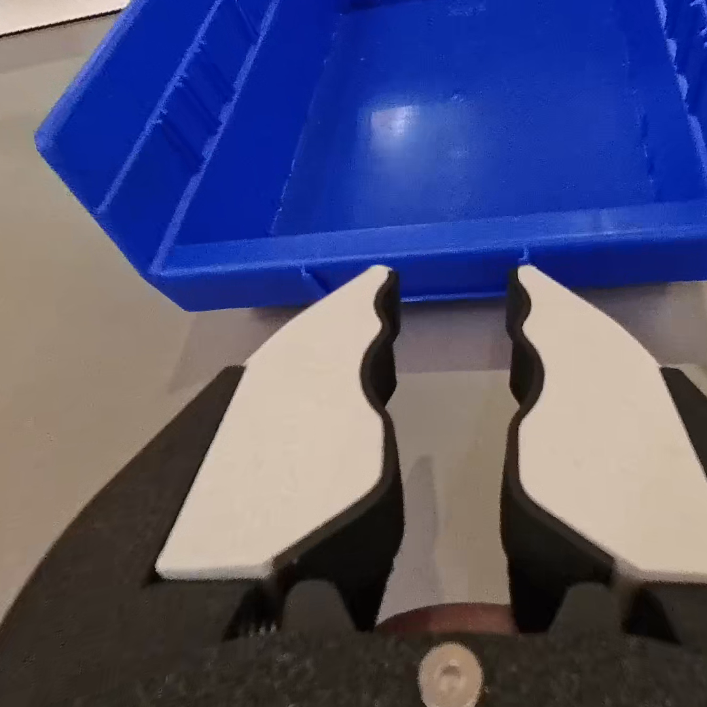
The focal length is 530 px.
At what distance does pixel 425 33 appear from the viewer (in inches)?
12.66

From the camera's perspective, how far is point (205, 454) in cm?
8.3

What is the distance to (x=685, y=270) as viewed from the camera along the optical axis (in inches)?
6.00

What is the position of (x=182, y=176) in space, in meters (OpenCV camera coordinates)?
(-0.065, -0.072, 0.225)

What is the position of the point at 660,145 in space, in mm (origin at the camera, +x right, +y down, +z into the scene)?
(129, -88, 196)

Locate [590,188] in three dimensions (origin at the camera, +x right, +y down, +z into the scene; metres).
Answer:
(0.109, -0.075, 0.220)

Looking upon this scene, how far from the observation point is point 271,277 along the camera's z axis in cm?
19.8

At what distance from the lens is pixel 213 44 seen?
243mm

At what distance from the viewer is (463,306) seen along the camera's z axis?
0.709 ft

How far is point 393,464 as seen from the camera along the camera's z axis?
0.076m

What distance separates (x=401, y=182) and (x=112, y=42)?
0.128m

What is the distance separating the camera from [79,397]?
265 mm

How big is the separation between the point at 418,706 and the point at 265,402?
0.168 ft

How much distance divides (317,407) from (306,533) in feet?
0.074

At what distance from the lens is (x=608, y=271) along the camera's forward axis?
0.528ft
